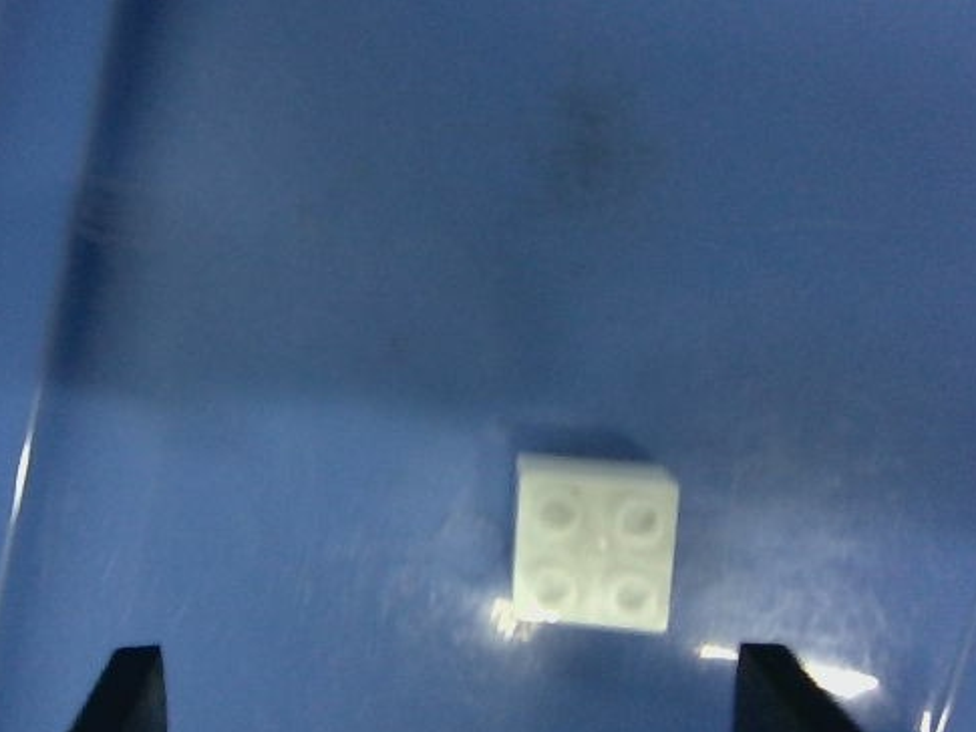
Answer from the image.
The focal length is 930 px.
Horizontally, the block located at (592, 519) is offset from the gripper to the right.
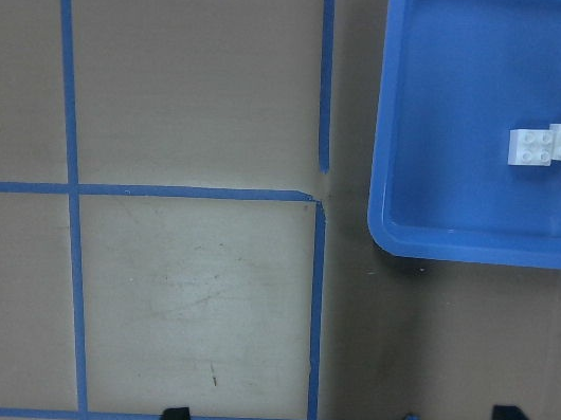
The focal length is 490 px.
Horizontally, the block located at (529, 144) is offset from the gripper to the right.
